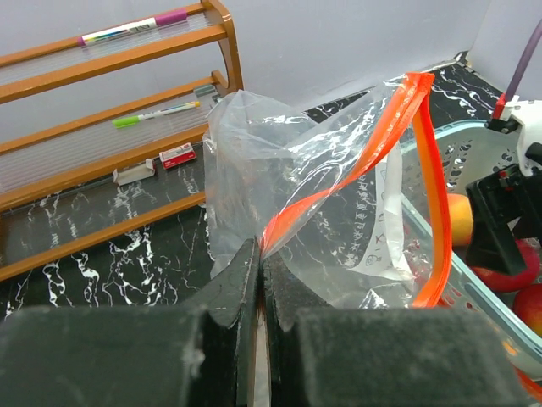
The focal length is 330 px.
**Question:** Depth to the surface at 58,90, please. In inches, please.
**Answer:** Looks like 22.5 inches.

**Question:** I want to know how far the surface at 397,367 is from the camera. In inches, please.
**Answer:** It's 1.2 inches away.

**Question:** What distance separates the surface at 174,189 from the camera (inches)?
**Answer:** Maybe 25.3 inches.

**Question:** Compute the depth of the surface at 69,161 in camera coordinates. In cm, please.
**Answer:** Depth: 49.1 centimeters.

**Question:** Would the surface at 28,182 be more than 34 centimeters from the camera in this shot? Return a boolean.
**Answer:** true

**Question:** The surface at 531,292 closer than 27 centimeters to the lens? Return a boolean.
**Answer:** false

